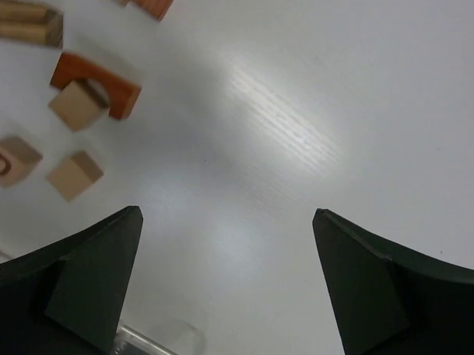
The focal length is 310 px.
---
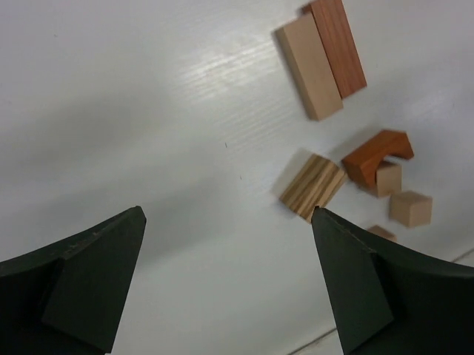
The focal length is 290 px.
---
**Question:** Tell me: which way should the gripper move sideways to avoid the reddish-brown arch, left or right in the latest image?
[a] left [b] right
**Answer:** a

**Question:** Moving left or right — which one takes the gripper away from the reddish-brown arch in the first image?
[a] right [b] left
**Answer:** a

